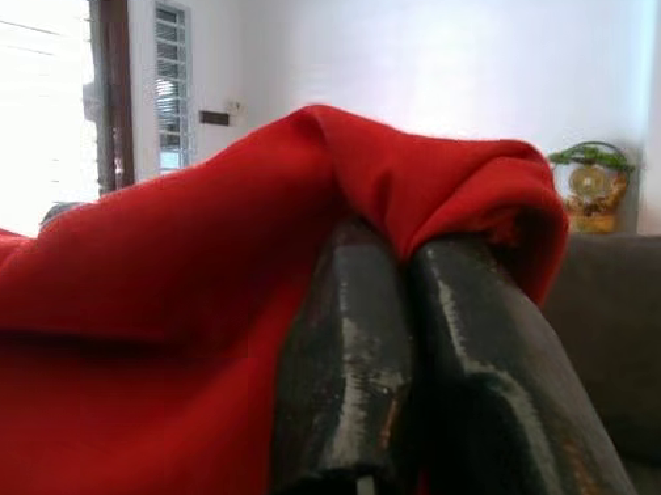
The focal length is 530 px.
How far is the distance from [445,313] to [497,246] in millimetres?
18

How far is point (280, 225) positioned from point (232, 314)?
0.020 meters

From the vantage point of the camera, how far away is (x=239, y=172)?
0.085 meters

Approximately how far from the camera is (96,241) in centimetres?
8.4

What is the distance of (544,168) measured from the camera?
0.071m

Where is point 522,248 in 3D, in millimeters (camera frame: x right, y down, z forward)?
(26, 0, 72)

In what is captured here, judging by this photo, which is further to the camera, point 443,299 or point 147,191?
point 147,191

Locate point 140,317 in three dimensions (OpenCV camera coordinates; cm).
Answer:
(-3.2, 1.2, 9.0)

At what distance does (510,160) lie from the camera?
7.0 centimetres

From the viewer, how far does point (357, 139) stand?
0.261 ft

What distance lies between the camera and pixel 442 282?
61 mm

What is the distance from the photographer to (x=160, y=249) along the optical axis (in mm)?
85

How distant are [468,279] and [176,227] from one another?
1.87 inches

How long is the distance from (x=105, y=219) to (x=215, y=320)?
25mm

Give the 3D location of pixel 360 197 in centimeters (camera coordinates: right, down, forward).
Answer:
(0.4, -0.8, 7.8)

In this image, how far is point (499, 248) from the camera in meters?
0.072

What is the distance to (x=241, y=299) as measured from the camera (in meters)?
0.093
